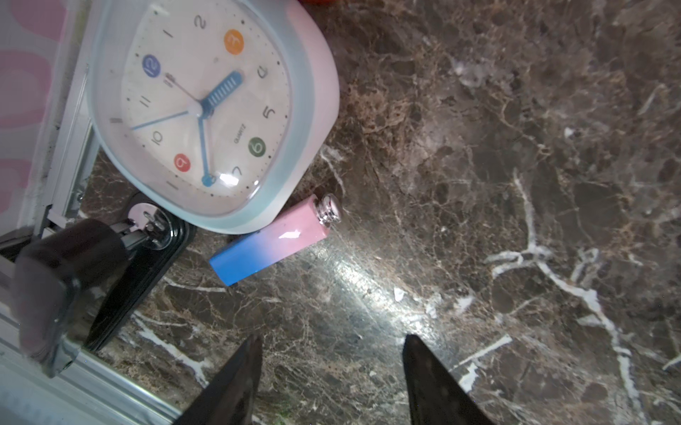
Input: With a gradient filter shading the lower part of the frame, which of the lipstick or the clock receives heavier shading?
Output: the lipstick
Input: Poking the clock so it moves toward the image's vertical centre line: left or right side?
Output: left
